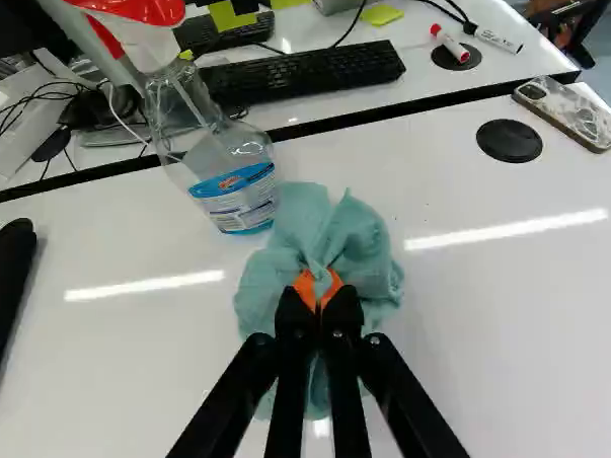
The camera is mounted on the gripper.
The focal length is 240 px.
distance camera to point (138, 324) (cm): 30.4
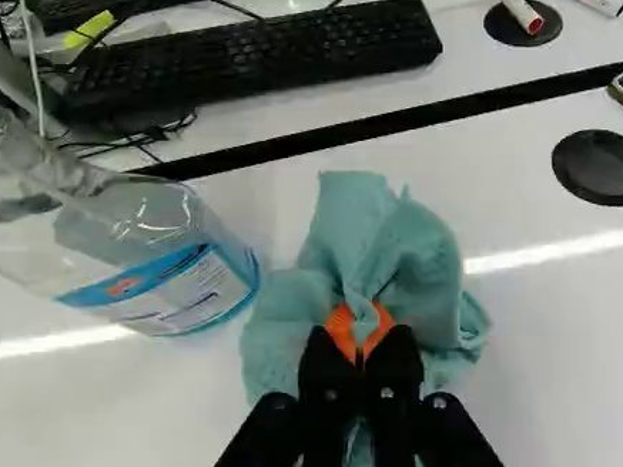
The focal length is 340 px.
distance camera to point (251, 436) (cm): 11.0
